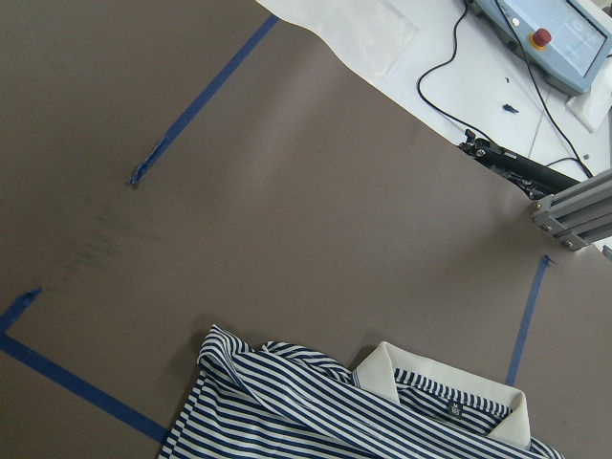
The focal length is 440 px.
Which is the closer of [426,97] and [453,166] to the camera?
[453,166]

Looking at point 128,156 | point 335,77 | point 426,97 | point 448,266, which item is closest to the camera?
point 128,156

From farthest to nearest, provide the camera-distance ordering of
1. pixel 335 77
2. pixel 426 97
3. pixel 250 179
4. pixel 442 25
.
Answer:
pixel 442 25, pixel 426 97, pixel 335 77, pixel 250 179

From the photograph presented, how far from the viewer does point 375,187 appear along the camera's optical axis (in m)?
0.456

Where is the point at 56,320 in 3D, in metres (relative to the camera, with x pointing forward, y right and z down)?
(0.319, -0.179, 0.064)

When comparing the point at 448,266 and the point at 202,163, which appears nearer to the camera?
the point at 202,163

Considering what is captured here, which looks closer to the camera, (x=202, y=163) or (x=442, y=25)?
(x=202, y=163)

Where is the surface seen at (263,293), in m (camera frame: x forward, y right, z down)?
(0.380, -0.037, 0.052)

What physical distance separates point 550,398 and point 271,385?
0.972 feet

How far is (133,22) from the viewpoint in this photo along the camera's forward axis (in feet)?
1.384

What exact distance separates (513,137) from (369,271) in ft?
1.470

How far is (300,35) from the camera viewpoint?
0.489 metres

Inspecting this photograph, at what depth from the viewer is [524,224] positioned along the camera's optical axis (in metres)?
0.511

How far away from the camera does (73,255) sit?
33.7cm

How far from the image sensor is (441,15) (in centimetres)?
75.2

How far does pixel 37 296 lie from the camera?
32.0 cm

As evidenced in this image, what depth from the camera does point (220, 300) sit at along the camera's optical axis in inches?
14.39

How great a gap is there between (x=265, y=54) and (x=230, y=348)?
29.9cm

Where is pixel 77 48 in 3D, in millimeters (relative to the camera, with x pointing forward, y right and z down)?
(394, -203, -164)

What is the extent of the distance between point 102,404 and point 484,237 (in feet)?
1.298

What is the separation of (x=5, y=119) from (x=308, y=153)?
258mm

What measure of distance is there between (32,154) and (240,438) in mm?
275

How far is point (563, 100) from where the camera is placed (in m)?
0.799
